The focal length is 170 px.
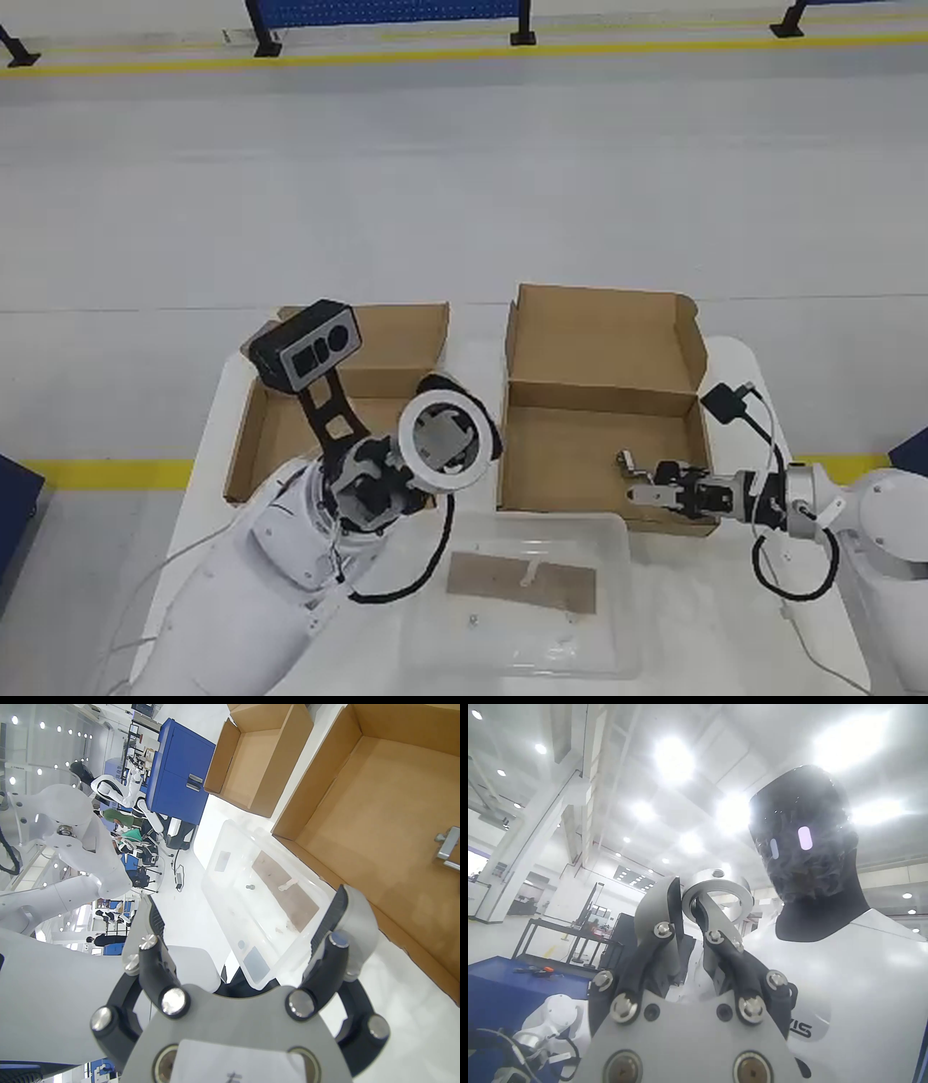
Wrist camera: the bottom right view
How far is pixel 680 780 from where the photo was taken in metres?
4.635

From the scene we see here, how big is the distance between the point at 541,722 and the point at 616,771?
2000 mm

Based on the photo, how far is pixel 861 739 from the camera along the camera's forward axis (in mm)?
2258

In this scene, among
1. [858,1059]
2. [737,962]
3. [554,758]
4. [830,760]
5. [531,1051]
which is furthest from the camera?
[554,758]

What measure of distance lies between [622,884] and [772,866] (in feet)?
25.212

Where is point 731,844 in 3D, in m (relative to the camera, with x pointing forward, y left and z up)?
(5.845, -1.376, 1.667)

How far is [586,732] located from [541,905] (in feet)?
18.044

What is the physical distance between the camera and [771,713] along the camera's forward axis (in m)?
2.670

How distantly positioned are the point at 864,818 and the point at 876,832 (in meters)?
0.501

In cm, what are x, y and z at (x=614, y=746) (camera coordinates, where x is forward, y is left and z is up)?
(442.0, 208.3, 399.1)

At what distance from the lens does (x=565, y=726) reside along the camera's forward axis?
13.154 ft

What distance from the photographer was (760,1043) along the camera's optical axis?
0.051 metres

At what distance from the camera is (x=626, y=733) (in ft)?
13.512

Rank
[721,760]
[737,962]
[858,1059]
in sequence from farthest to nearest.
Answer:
[721,760]
[858,1059]
[737,962]

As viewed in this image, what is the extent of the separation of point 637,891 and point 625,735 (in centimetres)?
531.4

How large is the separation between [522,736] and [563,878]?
4345mm

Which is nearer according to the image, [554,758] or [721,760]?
[721,760]

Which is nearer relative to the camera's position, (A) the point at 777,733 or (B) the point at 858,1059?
(B) the point at 858,1059

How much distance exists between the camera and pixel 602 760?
4821 millimetres

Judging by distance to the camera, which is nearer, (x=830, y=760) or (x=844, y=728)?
(x=844, y=728)

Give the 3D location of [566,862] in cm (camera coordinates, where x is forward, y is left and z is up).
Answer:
(673.6, 504.1, 122.9)

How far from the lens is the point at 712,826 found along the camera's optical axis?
215.78 inches

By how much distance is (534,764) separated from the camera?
462.1 cm
